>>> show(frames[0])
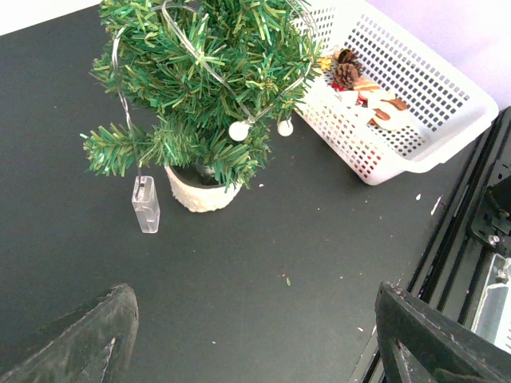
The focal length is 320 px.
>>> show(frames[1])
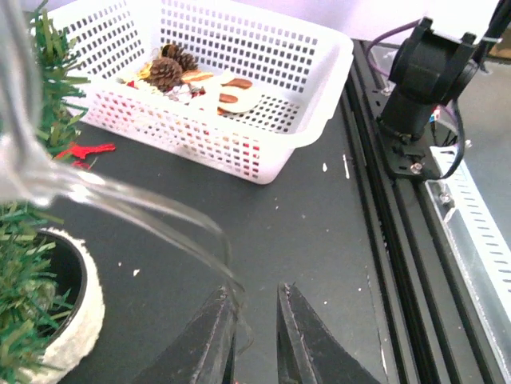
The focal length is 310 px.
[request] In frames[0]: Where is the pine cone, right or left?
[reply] Right
